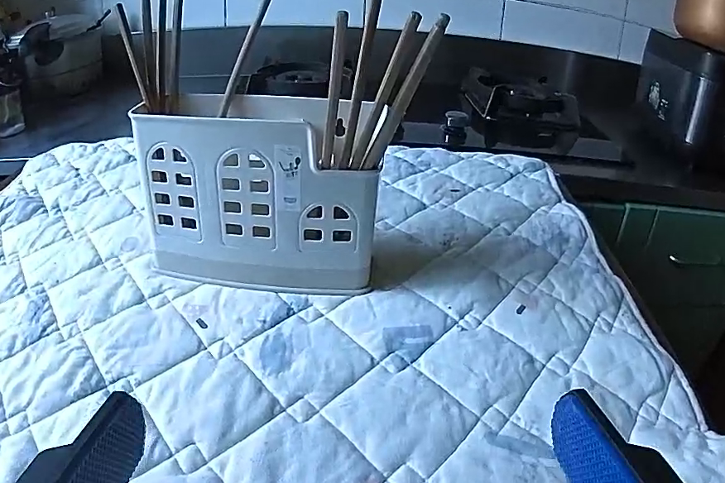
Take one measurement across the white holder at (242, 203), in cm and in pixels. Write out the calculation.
True size ≈ 15.7 cm
Edge pixels: (246, 286), (257, 95)
Size in the image = √((257 - 246)² + (286 - 95)²) = 191 px
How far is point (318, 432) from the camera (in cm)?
29.5
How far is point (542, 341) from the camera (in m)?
0.37
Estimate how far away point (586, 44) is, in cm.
109.9
